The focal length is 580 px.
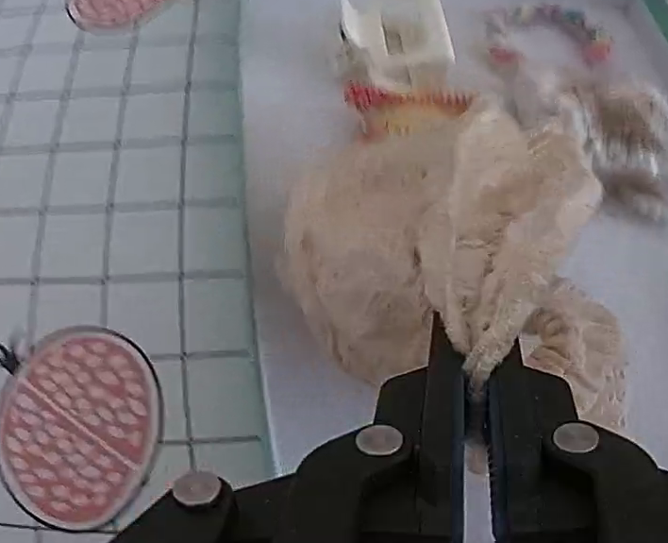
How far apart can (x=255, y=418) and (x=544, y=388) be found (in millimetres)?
96

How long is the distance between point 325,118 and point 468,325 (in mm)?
129

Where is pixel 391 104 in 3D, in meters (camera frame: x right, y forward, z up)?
(0.021, 0.213, 0.063)

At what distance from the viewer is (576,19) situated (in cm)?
24.4

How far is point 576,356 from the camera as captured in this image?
0.376 feet

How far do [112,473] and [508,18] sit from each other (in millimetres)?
245

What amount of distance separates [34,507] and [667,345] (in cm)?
21.6

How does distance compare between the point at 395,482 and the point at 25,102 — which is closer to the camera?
the point at 395,482

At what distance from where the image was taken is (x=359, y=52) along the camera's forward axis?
0.218m

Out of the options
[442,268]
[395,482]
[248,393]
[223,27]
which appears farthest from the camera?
[223,27]

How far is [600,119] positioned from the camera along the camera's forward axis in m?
0.219

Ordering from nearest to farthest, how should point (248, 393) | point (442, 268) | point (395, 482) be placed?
point (395, 482) < point (442, 268) < point (248, 393)

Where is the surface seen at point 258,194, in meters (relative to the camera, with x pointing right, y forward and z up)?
(-0.026, 0.194, 0.025)

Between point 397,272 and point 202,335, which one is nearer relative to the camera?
point 397,272

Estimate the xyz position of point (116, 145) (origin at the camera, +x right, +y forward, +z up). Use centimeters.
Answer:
(-7.9, 19.3, 4.1)

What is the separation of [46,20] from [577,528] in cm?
25.4

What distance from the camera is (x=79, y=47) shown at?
0.208 metres

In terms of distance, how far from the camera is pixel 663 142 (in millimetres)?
214

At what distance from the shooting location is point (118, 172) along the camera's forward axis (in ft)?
0.622

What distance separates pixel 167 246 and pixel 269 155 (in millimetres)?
49

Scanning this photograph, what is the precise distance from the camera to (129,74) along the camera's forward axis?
0.677 ft

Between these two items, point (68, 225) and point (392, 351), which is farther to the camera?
point (68, 225)

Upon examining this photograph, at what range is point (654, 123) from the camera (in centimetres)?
21.9
